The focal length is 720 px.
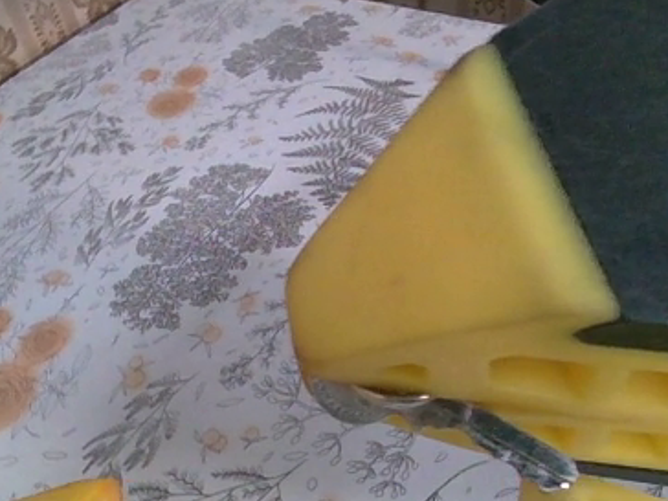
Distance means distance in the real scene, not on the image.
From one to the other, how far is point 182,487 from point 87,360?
10.3 cm

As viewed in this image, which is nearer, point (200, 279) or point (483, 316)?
point (483, 316)

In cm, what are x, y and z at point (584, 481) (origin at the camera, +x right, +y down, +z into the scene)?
(3.0, 2.8, 8.7)

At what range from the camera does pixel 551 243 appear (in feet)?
0.212

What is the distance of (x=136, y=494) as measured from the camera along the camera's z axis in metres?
0.336

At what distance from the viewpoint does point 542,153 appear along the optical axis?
7.0 cm

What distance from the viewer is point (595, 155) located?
0.226 ft

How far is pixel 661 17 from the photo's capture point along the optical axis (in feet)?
0.250

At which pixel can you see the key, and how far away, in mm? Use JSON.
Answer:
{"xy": [479, 428], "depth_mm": 83}

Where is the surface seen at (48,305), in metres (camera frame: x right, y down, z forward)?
(-0.174, 0.034, 0.430)

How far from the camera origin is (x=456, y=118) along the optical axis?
0.248ft

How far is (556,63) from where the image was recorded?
75 mm

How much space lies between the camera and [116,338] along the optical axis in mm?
407

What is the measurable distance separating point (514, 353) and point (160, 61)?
614 millimetres

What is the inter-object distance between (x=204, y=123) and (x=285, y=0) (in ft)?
0.678

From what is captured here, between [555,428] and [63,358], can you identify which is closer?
[555,428]

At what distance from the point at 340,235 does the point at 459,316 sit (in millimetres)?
21

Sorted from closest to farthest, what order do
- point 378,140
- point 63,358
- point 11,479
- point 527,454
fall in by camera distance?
point 527,454 < point 11,479 < point 63,358 < point 378,140
